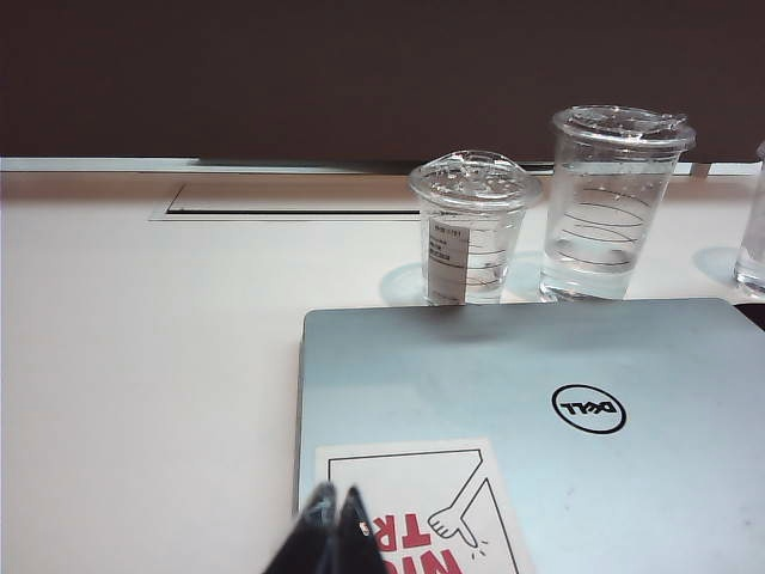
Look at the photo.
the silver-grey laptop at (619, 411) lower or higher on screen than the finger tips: Higher.
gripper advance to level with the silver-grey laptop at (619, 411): 17.4 centimetres.
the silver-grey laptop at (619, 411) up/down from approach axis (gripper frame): Down 13.3 centimetres.
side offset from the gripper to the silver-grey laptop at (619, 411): Right 13.7 centimetres.
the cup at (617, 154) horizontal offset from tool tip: Right 15.5 centimetres.
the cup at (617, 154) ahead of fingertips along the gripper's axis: 29.6 centimetres.
